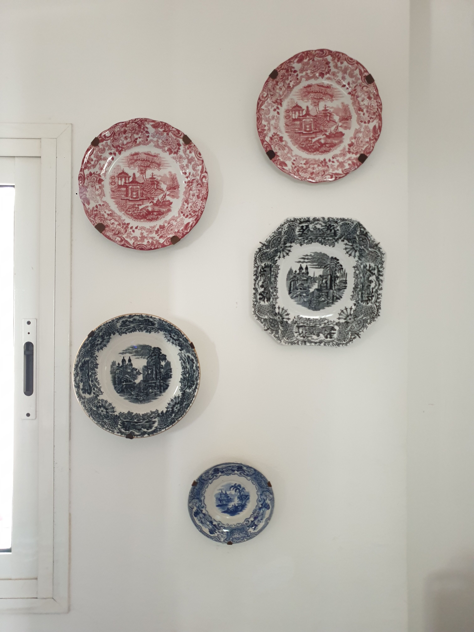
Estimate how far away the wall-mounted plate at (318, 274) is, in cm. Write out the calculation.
Endpoints: (253, 280), (383, 280)
Actual size ≈ 25.0 cm
Size in pixels = 383 − 253 = 130 px
Focal length ≈ 470 px
Distance from the camera = focal length × actual size ÷ size in pixels = 470 × 25.0 ÷ 130 = 90.4 cm
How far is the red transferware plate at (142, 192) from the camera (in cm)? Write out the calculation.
Endpoints: (144, 118), (145, 250)
Actual size ≈ 25.5 cm
Size in pixels = √((145 − 144)² + (250 − 118)²) = 132 px
Distance from the camera = focal length × actual size ÷ size in pixels = 470 × 25.5 ÷ 132 = 90.8 cm
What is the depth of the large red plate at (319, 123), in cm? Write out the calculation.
Endpoints: (319, 48), (319, 182)
Actual size ≈ 26.1 cm
Size in pixels = 182 − 48 = 134 px
Distance from the camera = focal length × actual size ÷ size in pixels = 470 × 26.1 ÷ 134 = 91.5 cm
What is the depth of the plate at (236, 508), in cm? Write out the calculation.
Endpoints: (188, 503), (274, 503)
Actual size ≈ 16.8 cm
Size in pixels = 274 − 188 = 86 px
Distance from the camera = focal length × actual size ÷ size in pixels = 470 × 16.8 ÷ 86 = 91.8 cm
